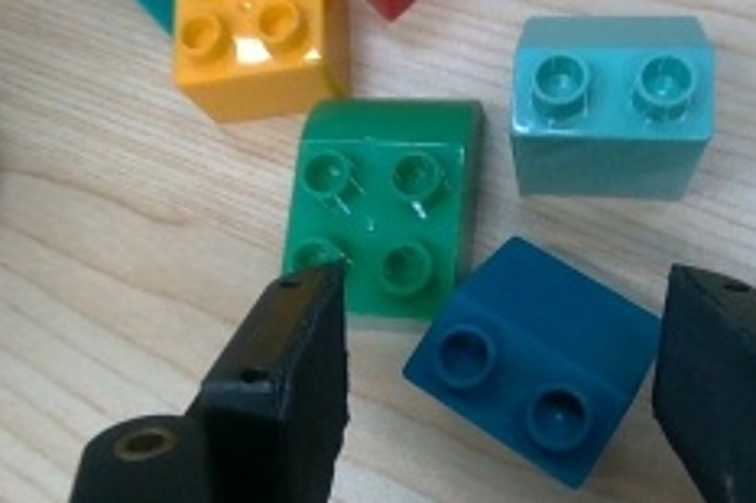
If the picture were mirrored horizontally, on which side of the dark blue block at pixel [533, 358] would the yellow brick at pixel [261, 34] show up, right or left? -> right
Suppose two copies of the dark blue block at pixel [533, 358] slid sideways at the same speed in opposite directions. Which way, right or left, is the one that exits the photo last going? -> left
